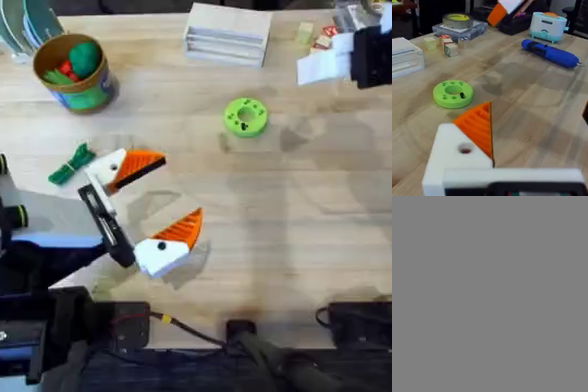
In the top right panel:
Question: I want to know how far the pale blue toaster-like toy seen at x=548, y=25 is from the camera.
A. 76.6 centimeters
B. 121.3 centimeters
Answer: A.

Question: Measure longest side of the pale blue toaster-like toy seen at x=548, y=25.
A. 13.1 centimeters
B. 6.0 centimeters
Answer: A.

